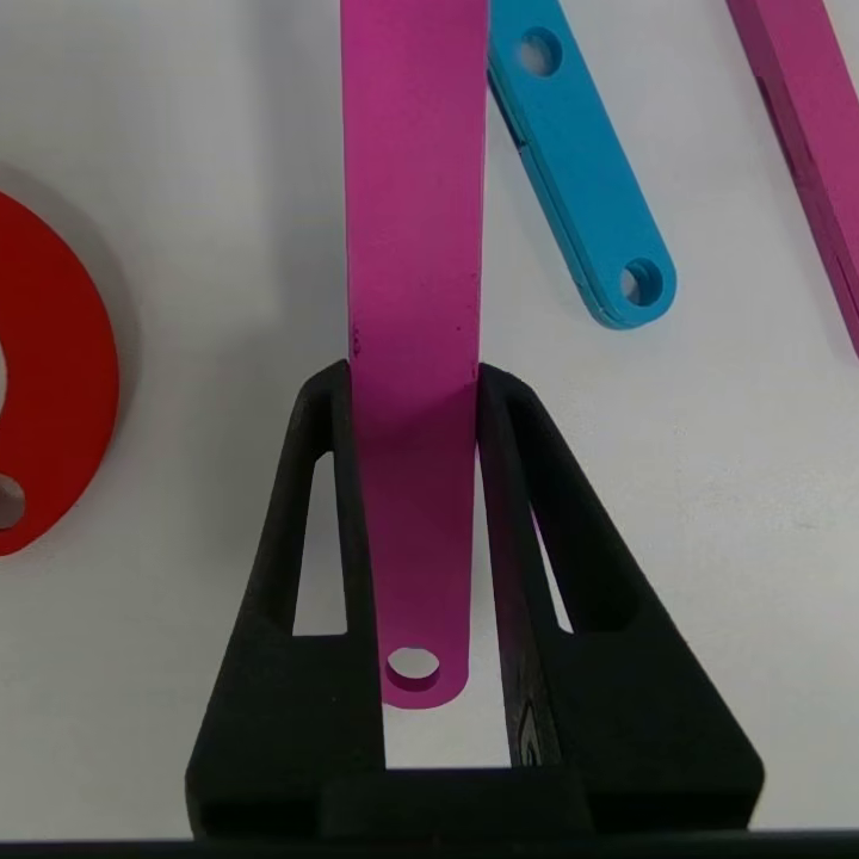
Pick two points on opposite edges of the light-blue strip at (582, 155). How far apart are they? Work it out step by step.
Actual size ≈ 1.9 cm
Endpoints: (528, 180), (618, 140)
Size in the image = √((618 - 528)² + (180 - 140)²) = 98 px
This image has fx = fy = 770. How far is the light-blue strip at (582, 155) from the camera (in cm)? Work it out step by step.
Depth = focal length × actual size / size in the image = 770 × 1.9 / 98 = 14.9 cm
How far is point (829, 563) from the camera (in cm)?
17.9
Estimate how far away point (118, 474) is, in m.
0.14
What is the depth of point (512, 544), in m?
0.09
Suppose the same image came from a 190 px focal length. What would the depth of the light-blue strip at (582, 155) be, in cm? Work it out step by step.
Depth = focal length × actual size / size in the image = 190 × 1.9 / 98 = 3.7 cm
